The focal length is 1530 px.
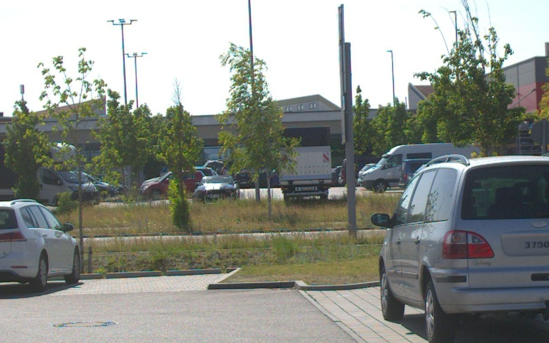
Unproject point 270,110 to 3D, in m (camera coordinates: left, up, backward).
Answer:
(0.16, 2.44, -61.60)

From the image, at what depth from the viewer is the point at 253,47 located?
204 feet

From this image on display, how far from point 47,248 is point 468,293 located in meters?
11.7

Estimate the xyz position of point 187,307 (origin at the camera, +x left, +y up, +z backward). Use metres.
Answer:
(1.09, -1.70, -19.25)

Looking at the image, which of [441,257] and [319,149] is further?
[319,149]

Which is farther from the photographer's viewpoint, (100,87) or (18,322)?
(100,87)

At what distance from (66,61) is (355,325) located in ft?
56.0

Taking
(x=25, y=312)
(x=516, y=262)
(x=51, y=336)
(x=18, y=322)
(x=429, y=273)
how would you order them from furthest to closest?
(x=25, y=312)
(x=18, y=322)
(x=51, y=336)
(x=429, y=273)
(x=516, y=262)

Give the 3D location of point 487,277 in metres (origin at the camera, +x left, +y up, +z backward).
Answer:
(-1.86, -0.92, -13.34)

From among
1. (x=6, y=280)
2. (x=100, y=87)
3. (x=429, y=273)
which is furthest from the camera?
(x=100, y=87)

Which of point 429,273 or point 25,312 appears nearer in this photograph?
point 429,273

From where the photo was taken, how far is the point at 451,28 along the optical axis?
1284 inches

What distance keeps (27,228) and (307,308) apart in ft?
20.8

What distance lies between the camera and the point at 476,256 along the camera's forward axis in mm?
13378

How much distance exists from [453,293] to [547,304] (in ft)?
2.83

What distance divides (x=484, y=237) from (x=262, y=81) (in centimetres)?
4864

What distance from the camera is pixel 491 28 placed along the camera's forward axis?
108 ft

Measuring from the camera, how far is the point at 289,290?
21747mm

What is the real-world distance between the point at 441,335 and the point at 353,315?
12.4 feet

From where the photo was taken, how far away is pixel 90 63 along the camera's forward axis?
3253cm

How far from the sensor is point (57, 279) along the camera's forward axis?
2428cm

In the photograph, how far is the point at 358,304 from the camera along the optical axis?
19296 mm

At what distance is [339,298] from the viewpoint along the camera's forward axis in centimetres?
2027
